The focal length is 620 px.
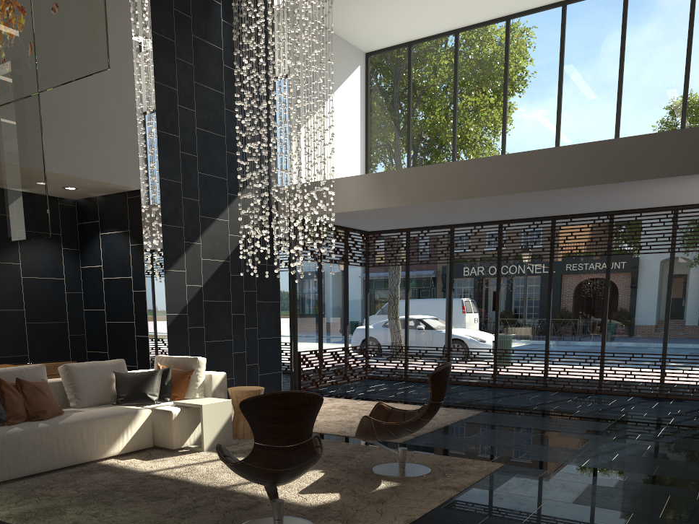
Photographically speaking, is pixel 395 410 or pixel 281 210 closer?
pixel 395 410

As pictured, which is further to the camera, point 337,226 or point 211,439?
point 337,226

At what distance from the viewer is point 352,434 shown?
6557 millimetres

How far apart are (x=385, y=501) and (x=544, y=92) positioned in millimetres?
8306

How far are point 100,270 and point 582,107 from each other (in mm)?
7491

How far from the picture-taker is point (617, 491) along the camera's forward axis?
14.4 ft

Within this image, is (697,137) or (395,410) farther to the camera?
(697,137)

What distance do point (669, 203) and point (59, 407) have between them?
836 cm

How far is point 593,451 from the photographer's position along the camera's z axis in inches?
226

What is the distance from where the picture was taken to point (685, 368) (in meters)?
9.18

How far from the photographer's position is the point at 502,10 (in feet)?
36.0

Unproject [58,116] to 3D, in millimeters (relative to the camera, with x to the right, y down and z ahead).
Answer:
(-3080, -1488, 7102)

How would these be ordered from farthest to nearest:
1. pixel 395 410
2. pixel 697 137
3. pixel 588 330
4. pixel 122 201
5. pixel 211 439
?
pixel 588 330
pixel 122 201
pixel 697 137
pixel 211 439
pixel 395 410

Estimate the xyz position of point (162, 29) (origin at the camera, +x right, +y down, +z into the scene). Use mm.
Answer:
(-2277, -2745, 8459)

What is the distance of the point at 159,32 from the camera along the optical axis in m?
8.42

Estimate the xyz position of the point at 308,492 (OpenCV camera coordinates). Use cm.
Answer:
(-30, 168, 436)

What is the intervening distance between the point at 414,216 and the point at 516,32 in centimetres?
333

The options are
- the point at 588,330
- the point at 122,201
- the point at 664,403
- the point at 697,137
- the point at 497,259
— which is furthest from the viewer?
the point at 497,259

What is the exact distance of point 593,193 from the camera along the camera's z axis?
842 centimetres

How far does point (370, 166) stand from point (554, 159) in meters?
4.72

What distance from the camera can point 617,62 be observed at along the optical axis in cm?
1017

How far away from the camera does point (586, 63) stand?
10412 mm

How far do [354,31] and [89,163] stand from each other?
19.2ft
